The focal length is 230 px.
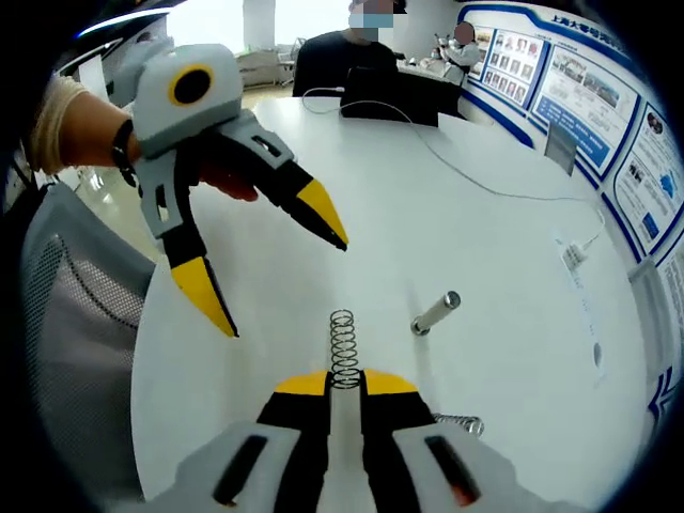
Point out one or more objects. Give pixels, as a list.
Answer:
- grey mesh chair (64,321)

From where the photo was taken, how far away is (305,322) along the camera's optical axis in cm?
17.0

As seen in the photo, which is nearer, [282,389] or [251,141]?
[282,389]

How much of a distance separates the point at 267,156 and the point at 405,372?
0.18 metres

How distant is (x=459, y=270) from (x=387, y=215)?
0.10 m

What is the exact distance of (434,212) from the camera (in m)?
0.25

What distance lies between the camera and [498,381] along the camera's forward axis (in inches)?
5.88

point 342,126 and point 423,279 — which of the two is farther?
point 342,126

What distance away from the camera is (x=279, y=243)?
0.683 ft

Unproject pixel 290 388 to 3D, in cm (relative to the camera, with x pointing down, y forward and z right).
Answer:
(5.0, 7.9, -2.3)

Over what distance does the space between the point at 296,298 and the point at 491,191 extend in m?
0.34

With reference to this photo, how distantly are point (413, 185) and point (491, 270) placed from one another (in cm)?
14.8

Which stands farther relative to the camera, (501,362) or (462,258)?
(462,258)

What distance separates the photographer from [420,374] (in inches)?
6.05

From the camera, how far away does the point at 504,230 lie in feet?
0.83

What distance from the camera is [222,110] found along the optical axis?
4.21 inches

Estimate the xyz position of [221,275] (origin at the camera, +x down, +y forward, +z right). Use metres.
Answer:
(0.010, 0.184, -0.115)

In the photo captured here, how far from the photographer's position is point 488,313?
0.19m
